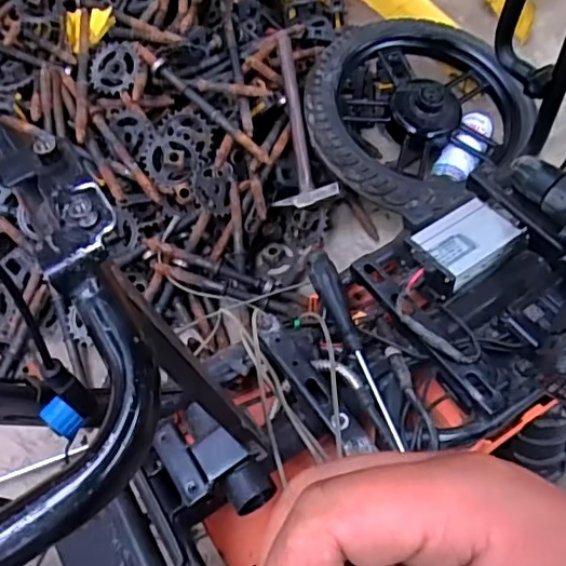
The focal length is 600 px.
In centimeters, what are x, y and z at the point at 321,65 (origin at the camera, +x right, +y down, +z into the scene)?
(6.6, -37.5, 104.1)

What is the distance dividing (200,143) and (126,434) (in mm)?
865

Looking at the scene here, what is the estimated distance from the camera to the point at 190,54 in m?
1.036

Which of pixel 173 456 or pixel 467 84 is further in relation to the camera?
pixel 467 84

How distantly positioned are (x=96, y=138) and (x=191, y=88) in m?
0.178

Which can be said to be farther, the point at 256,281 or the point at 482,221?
the point at 256,281

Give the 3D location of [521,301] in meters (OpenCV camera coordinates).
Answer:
(0.237, 0.019, 0.602)

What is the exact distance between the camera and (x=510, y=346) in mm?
582

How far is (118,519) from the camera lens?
0.524 m

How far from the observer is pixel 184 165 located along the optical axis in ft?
3.219

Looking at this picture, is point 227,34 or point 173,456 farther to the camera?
point 227,34

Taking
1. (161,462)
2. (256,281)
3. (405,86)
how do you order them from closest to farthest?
(161,462), (256,281), (405,86)

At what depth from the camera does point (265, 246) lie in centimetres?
101.9

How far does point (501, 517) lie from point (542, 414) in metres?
0.516

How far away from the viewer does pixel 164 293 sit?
0.949 m

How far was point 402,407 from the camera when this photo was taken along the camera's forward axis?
570 millimetres

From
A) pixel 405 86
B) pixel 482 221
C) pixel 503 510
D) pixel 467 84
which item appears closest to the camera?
pixel 503 510

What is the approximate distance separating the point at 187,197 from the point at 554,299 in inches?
23.75

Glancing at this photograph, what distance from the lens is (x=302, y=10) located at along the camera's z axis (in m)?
1.319

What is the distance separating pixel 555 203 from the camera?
1.947ft

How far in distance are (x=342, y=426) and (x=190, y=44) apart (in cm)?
76.4

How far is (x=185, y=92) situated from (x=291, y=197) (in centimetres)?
24.3

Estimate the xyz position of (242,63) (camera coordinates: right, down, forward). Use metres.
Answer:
(-0.070, -0.382, 1.052)
